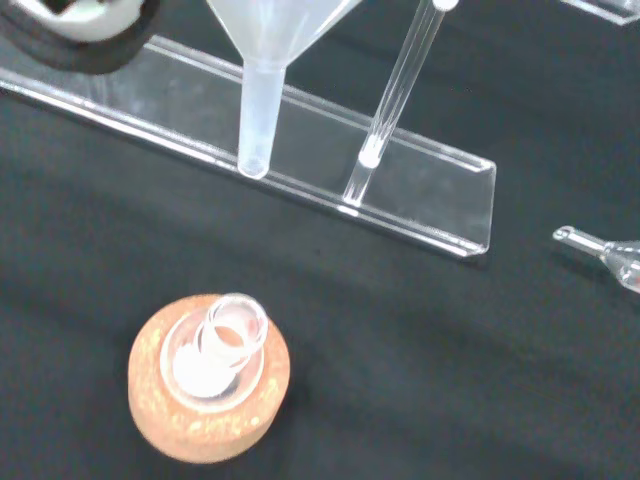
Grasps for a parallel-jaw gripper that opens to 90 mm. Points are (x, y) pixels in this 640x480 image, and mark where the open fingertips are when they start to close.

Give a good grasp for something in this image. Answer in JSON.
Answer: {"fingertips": [[174, 292], [300, 385]]}

